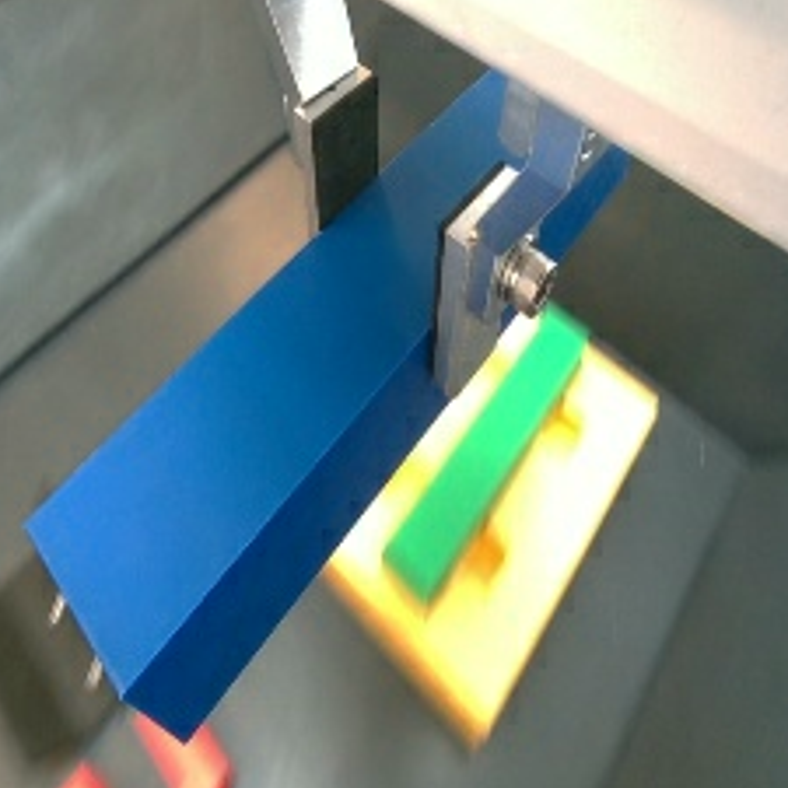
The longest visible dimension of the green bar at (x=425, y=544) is 20.3 cm.
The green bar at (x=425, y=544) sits 34.5 cm from the camera.
